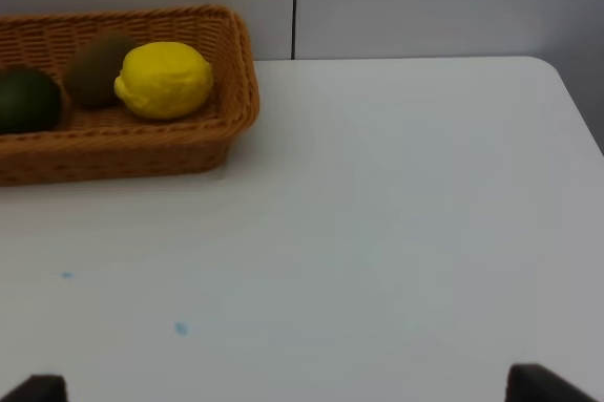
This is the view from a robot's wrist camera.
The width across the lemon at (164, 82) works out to 8.4 cm.
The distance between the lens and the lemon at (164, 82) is 54.0 cm.
